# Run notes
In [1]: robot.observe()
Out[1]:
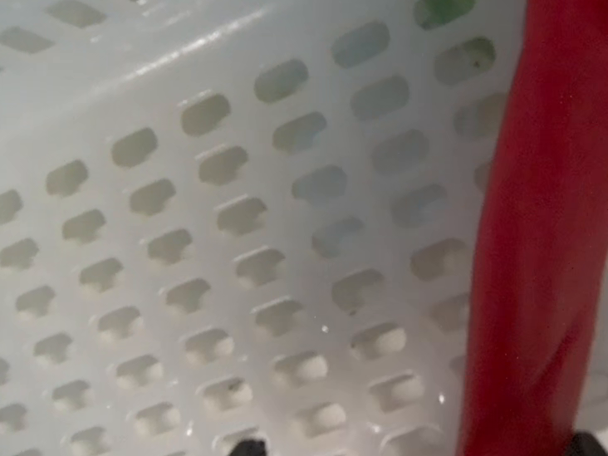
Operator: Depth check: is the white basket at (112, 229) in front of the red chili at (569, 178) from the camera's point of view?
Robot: Nope.
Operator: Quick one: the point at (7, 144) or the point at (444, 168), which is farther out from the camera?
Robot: The point at (7, 144).
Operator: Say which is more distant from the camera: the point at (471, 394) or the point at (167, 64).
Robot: The point at (167, 64).
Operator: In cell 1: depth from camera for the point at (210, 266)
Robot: 4.7 in.
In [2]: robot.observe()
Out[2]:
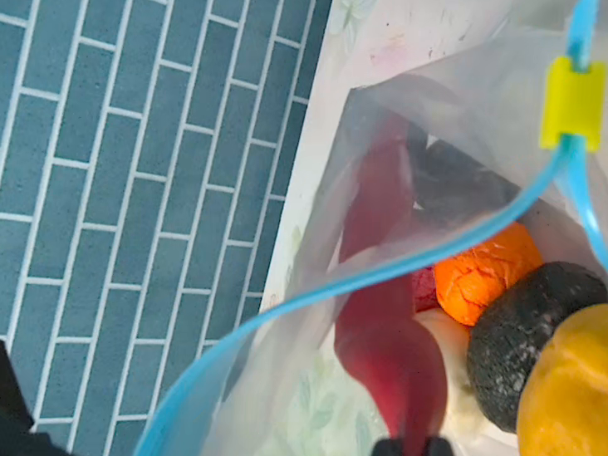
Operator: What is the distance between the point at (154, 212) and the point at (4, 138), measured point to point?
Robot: 6.6 in.
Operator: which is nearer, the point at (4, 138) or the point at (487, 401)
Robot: The point at (487, 401).
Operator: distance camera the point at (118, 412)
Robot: 30.2 in.
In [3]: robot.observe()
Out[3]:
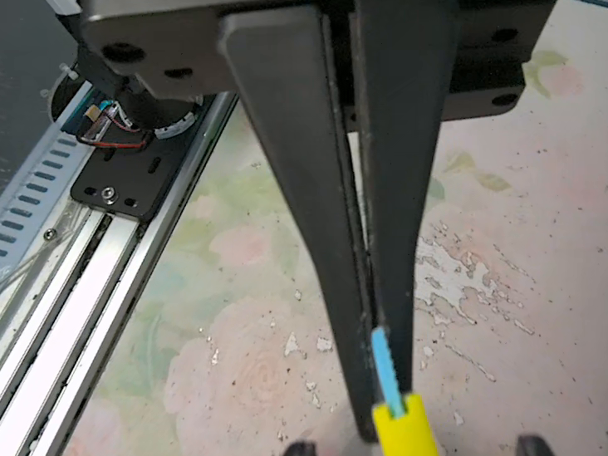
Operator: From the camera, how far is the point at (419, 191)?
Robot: 4.1 in.
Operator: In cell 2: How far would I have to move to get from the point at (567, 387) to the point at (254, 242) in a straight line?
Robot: 23.7 in.
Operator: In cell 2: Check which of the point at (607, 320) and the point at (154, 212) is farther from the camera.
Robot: The point at (154, 212).
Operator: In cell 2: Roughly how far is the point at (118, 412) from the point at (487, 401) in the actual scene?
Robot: 23.2 in.
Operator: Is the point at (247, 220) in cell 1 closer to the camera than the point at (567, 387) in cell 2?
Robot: Yep.
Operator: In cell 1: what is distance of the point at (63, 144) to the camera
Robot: 4.9 in.
